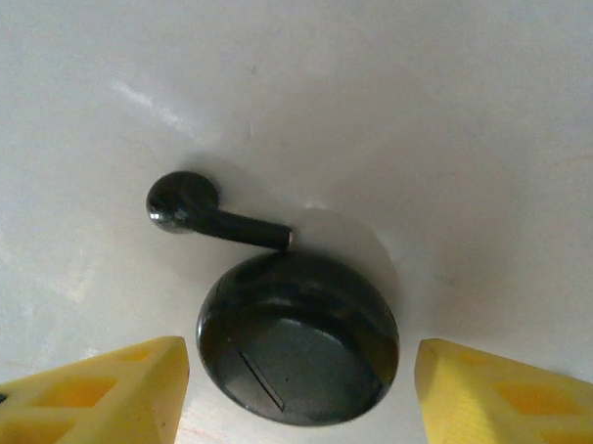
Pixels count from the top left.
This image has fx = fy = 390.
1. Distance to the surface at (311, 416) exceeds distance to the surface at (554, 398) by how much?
2.8 centimeters
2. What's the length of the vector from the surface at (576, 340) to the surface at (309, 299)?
6.8 centimeters
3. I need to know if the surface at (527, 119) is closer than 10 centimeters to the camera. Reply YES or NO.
YES
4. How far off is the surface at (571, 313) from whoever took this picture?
8.9 centimeters
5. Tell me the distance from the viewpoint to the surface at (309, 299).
8.0 centimeters
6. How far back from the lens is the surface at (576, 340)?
9.2 centimeters
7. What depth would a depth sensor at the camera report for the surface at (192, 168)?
8.8 centimeters
